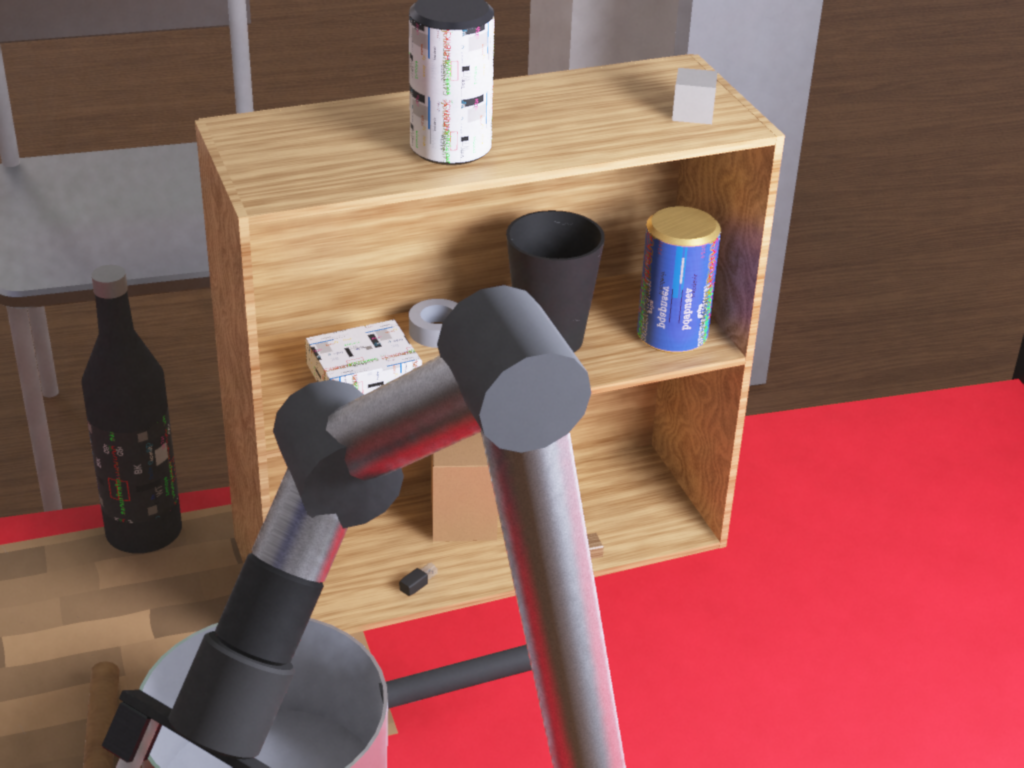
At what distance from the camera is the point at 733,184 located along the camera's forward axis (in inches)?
56.80

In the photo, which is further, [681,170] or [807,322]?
[807,322]

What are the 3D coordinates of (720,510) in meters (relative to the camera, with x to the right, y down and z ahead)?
(0.207, 0.126, 1.600)

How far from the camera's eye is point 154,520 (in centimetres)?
157.1

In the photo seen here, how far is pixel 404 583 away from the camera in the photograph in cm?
153.4

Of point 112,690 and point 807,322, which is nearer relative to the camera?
point 112,690

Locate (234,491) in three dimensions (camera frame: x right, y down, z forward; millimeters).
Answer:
(-266, 103, 1544)

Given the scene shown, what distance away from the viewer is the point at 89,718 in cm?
138.5

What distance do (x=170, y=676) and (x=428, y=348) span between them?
373mm

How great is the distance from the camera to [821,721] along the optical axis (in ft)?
4.713

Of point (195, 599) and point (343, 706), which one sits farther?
point (195, 599)

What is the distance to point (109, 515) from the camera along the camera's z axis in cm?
156.9

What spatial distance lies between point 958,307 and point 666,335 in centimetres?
187.5

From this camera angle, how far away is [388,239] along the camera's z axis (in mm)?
1475

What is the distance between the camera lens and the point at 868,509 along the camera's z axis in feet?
5.501

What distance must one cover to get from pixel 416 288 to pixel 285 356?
143 millimetres

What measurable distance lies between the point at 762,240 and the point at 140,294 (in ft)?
3.951
